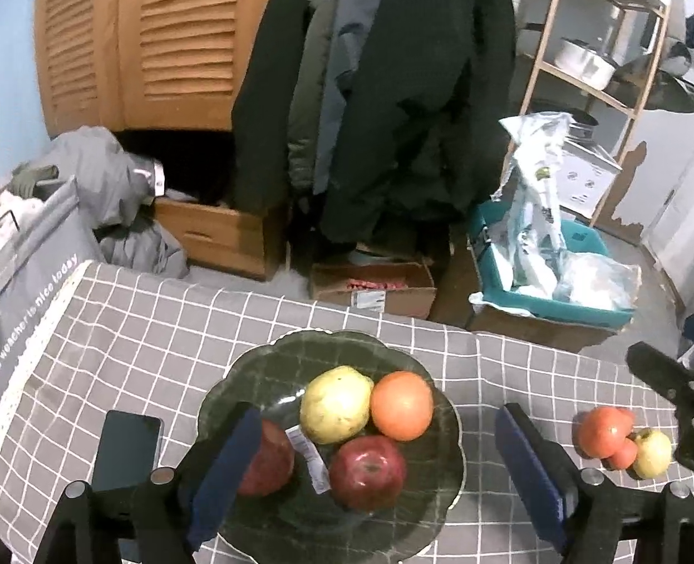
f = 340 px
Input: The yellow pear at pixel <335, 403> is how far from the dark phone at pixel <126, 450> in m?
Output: That's roughly 0.232 m.
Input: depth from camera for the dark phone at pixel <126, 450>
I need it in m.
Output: Somewhere near 0.268 m.
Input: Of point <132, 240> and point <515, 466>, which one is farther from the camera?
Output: The farther one is point <132, 240>.
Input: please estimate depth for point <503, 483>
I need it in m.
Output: Roughly 0.273 m.
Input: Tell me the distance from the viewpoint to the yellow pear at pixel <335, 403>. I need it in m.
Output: The yellow pear at pixel <335, 403> sits about 0.284 m away.
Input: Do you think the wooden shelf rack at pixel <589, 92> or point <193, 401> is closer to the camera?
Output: Point <193, 401> is in front.
